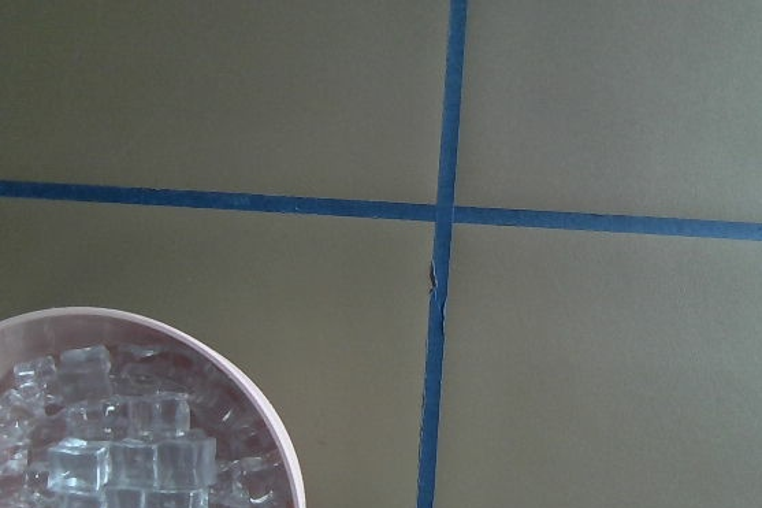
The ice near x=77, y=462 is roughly 3.0 centimeters across.
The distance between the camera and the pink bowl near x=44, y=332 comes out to 29.9 centimeters.
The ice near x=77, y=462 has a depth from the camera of 31.7 centimeters.
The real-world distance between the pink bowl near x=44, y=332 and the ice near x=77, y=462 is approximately 6.8 centimeters.
